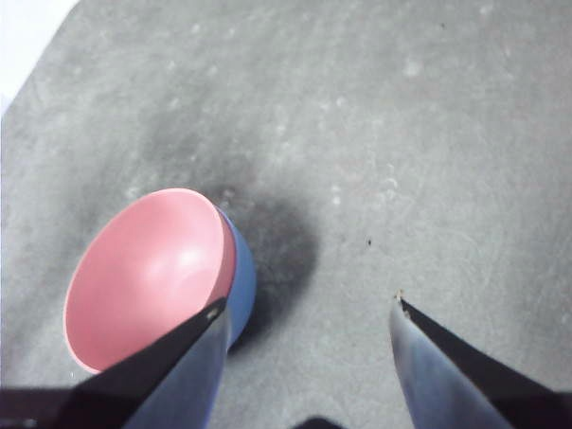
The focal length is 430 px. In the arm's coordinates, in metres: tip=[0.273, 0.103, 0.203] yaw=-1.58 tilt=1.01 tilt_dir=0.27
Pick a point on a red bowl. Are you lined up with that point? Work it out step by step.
Red bowl: pixel (147, 276)
Spot straight below the gripper: (422, 413)
Error right in the picture ≈ -0.226 m
Error up in the picture ≈ 0.123 m
Picture right, in the arm's axes = (cos(yaw), sin(yaw)) = (cos(-1.58), sin(-1.58)) = (-0.009, -1.000)
Picture up, in the arm's axes = (-sin(yaw), cos(yaw)) = (1.000, -0.009)
Move = error right · picture right + error up · picture up = -0.226 · (-0.009, -1.000) + 0.123 · (1.000, -0.009) = (0.125, 0.225) m
New position = tip + move = (0.273, 0.103) + (0.125, 0.225) = (0.398, 0.328) m
Distance to move = √(0.125² + 0.225²) = 0.257 m
Lined up (within 0.02 m)? 0.257 ≥ 0.02, so no
